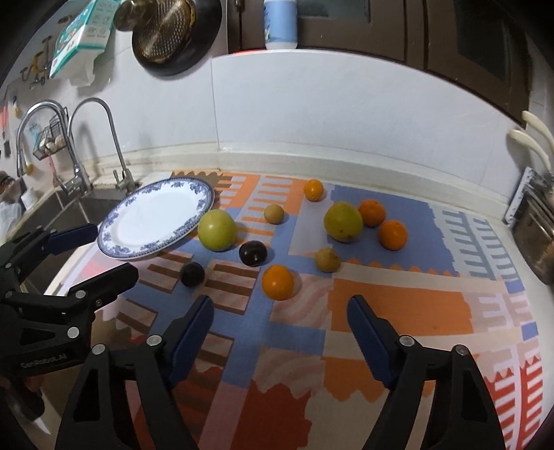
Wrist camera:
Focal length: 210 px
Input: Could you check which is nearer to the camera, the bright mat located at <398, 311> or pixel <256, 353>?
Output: Closer: pixel <256, 353>
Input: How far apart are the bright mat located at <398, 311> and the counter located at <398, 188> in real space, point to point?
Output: The distance is about 0.275m.
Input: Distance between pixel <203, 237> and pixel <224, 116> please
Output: approx 0.273m
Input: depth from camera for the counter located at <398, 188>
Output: Close to 0.369m.
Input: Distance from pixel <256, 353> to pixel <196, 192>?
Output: Around 0.284m, point to point.
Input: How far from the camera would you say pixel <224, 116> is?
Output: Looks like 0.365m.
